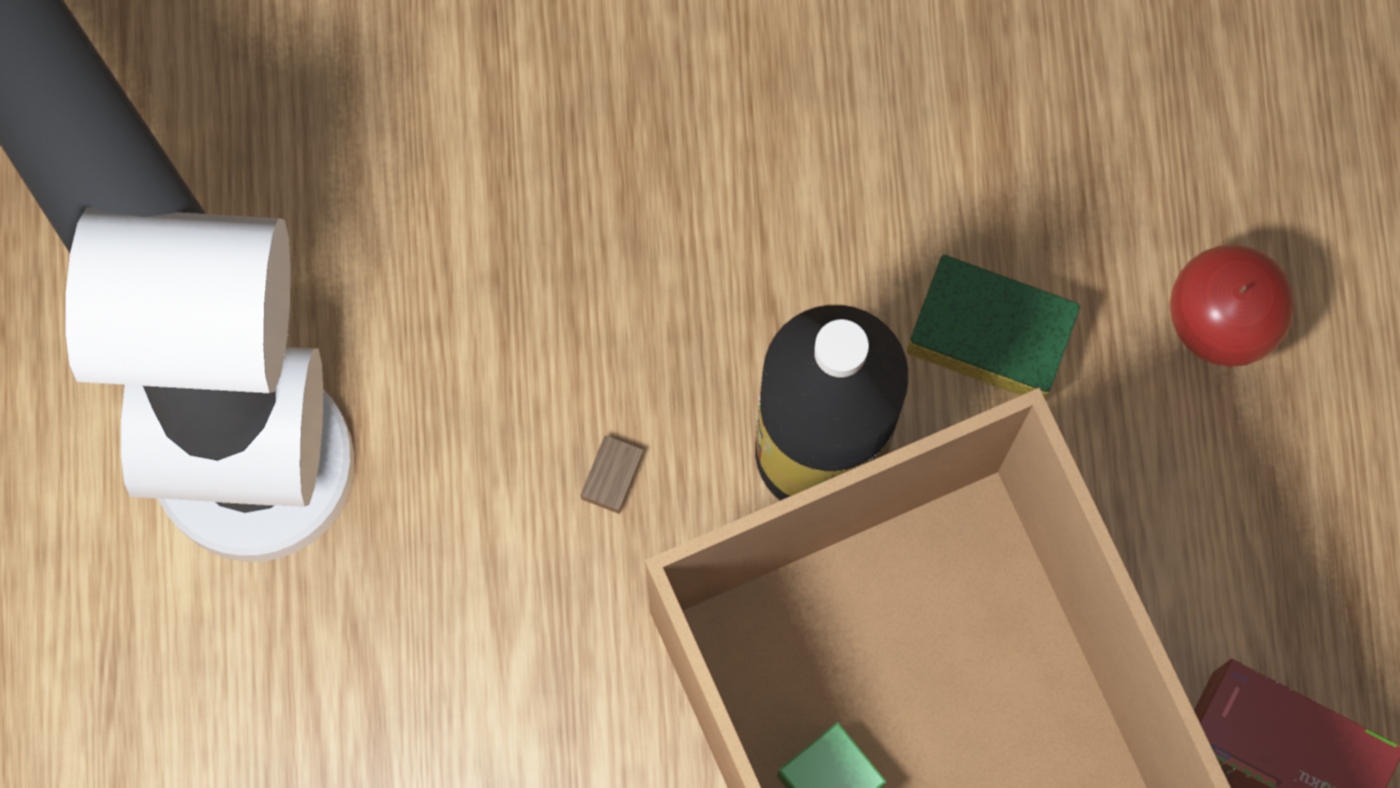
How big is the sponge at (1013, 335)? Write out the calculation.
True size ≈ 10.0 cm
Endpoints: (923, 303), (1063, 354)
Apparent size = √((1063 - 923)² + (354 - 303)²) = 149 px
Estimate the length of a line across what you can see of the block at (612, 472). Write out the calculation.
True size ≈ 4.6 cm
Endpoints: (599, 506), (624, 443)
Apparent size = √((624 - 599)² + (506 - 443)²) = 68 px
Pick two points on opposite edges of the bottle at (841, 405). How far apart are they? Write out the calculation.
True size ≈ 8.5 cm
Endpoints: (759, 397), (900, 412)
Apparent size = √((900 - 759)² + (412 - 397)²) = 142 px
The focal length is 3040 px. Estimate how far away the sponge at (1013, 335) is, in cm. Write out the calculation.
Distance = focal length · true size / apparent size = 3040 · 10.0 / 149 = 204.0 cm
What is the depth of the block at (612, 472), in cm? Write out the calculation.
Distance = focal length · true size / apparent size = 3040 · 4.6 / 68 = 205.6 cm
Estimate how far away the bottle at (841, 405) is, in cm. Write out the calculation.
Distance = focal length · true size / apparent size = 3040 · 8.5 / 142 = 182.0 cm
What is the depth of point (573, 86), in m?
2.105
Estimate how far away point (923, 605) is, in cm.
202.6
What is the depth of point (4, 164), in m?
2.093
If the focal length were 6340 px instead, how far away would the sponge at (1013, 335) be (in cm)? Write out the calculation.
Distance = focal length · true size / apparent size = 6340 · 10.0 / 149 = 425.5 cm
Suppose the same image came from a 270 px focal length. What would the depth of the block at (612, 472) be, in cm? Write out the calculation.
Distance = focal length · true size / apparent size = 270 · 4.6 / 68 = 18.3 cm
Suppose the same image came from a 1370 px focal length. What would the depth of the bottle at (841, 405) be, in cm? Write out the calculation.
Distance = focal length · true size / apparent size = 1370 · 8.5 / 142 = 82.0 cm
